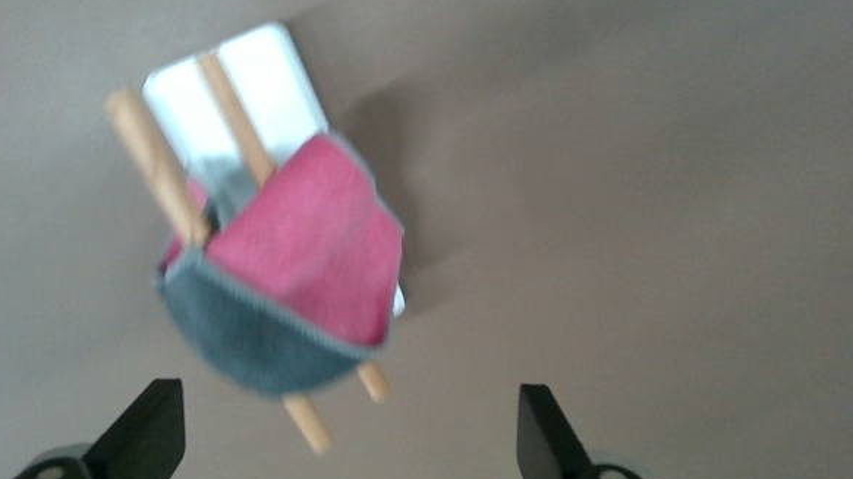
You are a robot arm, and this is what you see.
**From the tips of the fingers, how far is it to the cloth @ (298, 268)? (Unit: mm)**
Approx. 144mm.

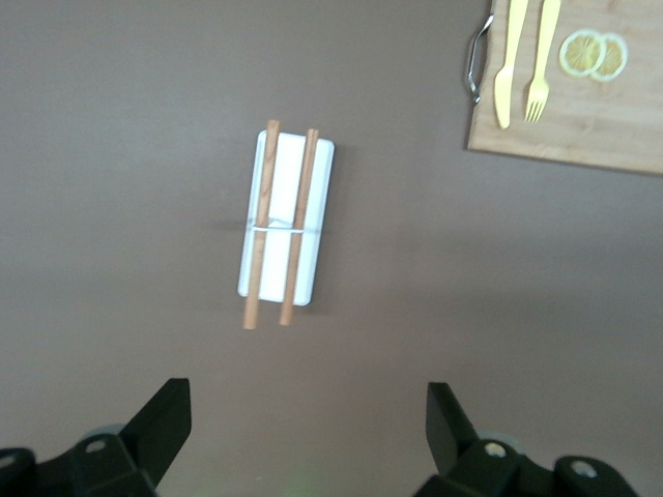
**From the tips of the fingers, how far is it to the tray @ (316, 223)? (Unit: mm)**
Approx. 424mm.

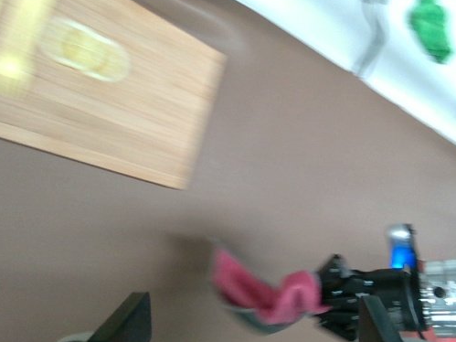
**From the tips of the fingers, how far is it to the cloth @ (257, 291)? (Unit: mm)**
Approx. 266mm.

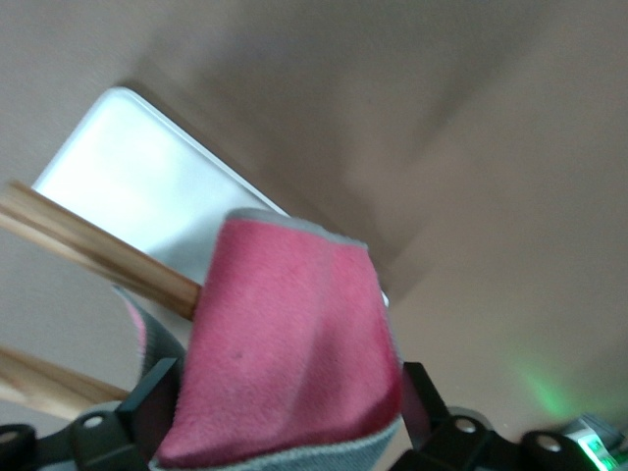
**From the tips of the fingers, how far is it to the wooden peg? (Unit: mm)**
Approx. 97mm.

